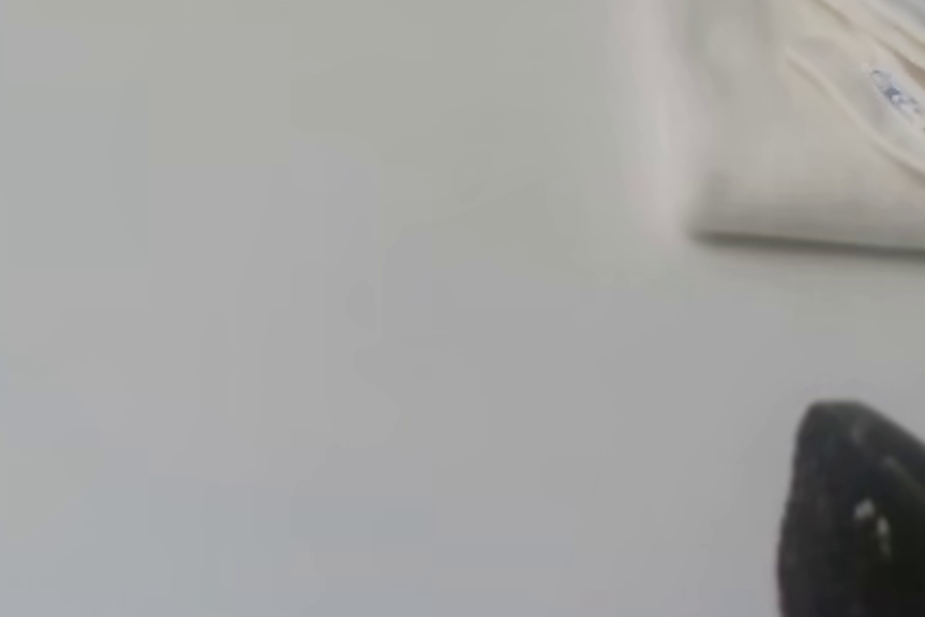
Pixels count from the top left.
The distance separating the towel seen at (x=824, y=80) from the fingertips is 394 mm.
